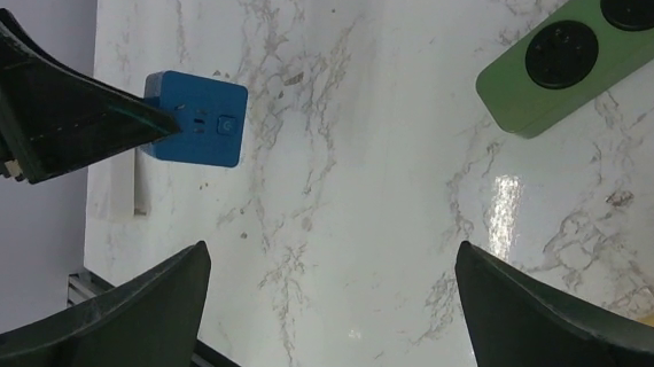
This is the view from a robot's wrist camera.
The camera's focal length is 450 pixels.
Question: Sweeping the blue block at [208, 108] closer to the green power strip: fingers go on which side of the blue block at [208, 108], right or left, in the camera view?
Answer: Left.

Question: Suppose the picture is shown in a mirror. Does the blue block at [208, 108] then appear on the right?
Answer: Yes.

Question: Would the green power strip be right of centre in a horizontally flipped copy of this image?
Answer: No.

